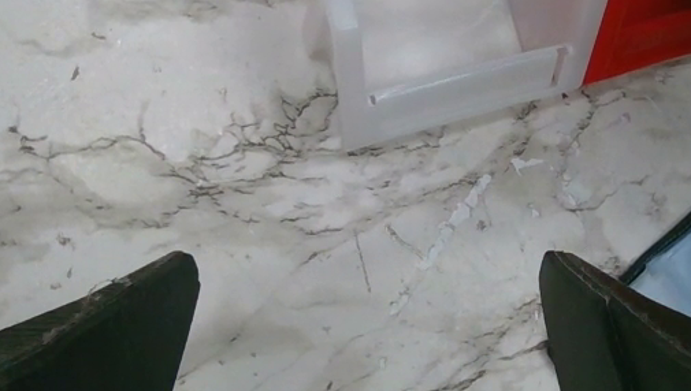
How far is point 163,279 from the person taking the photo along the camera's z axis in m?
0.130

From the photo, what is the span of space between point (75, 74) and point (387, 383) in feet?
0.672

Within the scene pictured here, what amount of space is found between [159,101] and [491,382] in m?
0.214

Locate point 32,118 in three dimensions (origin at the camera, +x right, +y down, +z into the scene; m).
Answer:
(-0.137, -0.034, 0.272)

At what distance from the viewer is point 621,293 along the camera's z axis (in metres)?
0.108

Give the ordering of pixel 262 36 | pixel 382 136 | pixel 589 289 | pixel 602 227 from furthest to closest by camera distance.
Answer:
pixel 602 227, pixel 262 36, pixel 382 136, pixel 589 289

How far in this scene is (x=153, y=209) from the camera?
0.279 metres

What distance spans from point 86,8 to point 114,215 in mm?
94

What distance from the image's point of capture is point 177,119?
11.06 inches

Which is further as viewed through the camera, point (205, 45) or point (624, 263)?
point (624, 263)

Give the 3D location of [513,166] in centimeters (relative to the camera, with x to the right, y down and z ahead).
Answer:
(8.9, -1.5, 30.4)

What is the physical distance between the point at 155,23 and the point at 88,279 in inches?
4.71

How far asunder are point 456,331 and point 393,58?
0.465 feet

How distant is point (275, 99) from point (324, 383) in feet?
0.456

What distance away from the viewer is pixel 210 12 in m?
0.284

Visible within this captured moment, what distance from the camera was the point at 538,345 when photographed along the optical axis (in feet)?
1.001

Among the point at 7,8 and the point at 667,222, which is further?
the point at 667,222

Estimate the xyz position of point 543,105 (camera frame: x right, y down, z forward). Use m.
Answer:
(0.106, -0.048, 0.307)

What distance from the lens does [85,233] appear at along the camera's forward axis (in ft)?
0.902

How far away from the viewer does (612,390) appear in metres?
0.100

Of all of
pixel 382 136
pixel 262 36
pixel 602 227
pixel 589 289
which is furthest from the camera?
pixel 602 227

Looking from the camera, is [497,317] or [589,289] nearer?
[589,289]

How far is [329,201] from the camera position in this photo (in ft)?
0.952
